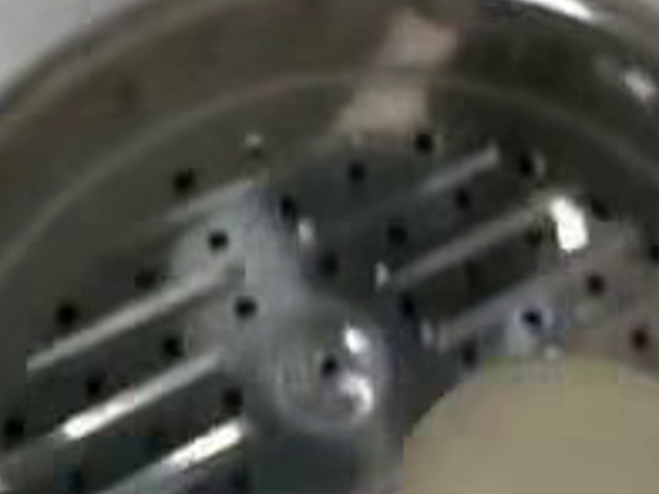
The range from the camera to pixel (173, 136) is 35.8 cm.
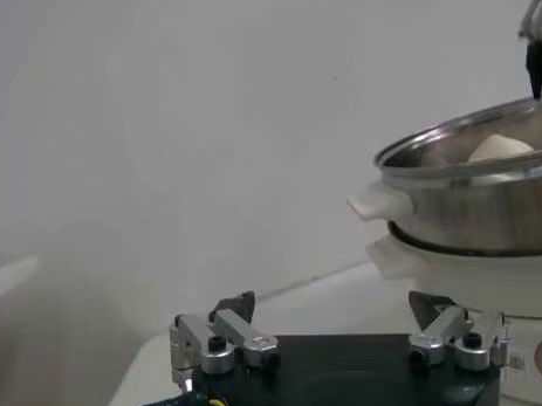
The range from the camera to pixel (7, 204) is 63.7 cm.
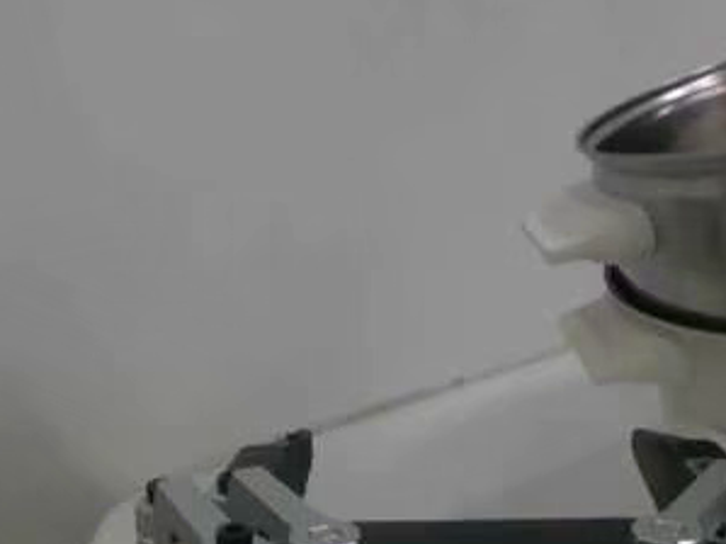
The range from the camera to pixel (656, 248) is 30.8 cm.
